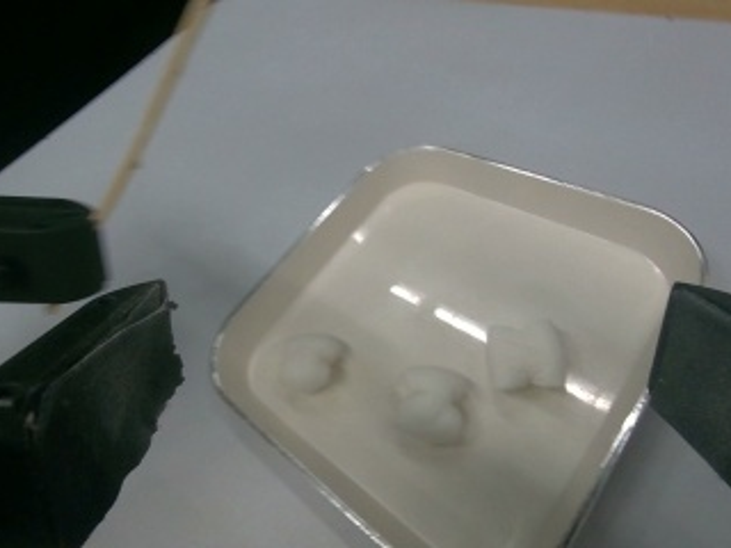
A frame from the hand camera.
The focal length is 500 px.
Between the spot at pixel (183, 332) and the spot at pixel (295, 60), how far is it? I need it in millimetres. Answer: About 230 millimeters.
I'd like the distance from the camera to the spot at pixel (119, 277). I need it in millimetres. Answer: About 284 millimeters.
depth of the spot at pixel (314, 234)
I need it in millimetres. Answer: About 231 millimeters.
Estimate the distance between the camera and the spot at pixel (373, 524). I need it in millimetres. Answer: About 161 millimeters.
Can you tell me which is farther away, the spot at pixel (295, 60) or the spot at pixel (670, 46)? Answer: The spot at pixel (295, 60).
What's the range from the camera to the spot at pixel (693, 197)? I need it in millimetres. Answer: About 203 millimeters.
